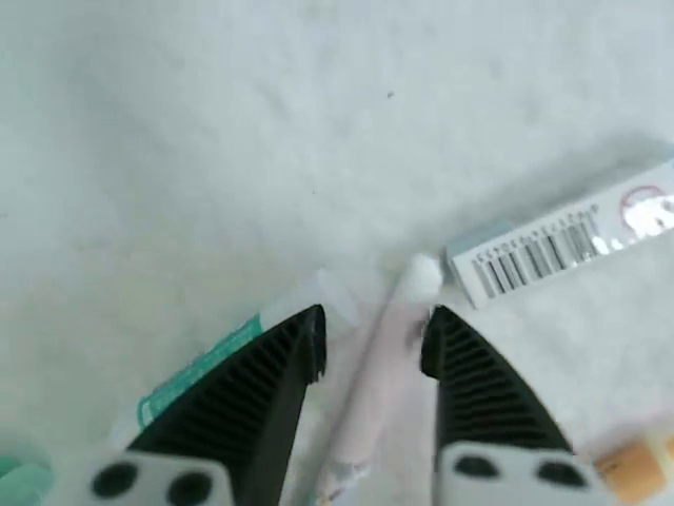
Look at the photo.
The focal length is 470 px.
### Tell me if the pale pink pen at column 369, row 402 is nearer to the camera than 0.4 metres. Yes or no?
yes

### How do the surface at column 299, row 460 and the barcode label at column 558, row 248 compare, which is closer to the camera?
the barcode label at column 558, row 248

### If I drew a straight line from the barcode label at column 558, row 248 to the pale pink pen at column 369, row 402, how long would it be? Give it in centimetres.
7.3 centimetres

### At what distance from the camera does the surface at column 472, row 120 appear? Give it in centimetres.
12.7 centimetres

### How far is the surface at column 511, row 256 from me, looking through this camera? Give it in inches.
5.1 inches

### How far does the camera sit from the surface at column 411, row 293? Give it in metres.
0.140 metres

